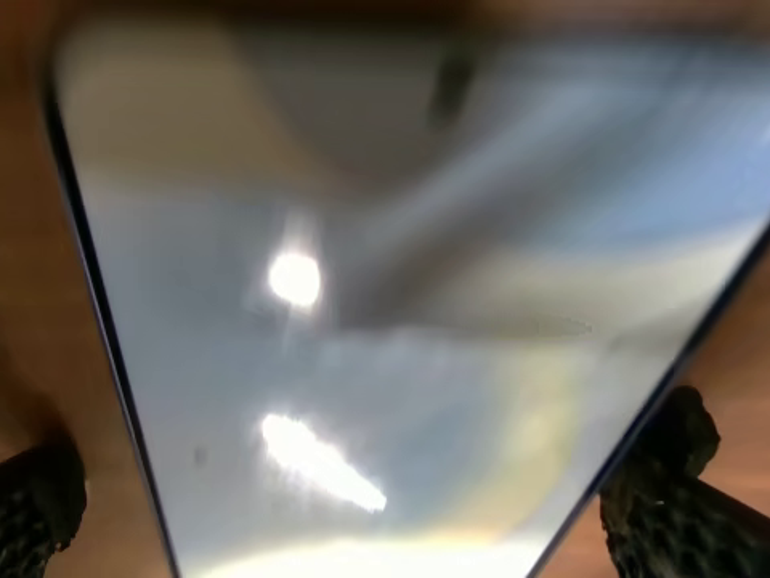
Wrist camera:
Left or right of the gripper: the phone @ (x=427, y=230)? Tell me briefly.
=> Easy: right.
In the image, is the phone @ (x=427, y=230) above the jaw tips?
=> Yes.
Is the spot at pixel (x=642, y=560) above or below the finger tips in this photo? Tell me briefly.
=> In the photo, the spot at pixel (x=642, y=560) is below the finger tips.
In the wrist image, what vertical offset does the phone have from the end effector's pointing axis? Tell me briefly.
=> Approximately 0.050 meters up.
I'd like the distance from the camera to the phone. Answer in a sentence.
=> That's 0.067 meters.
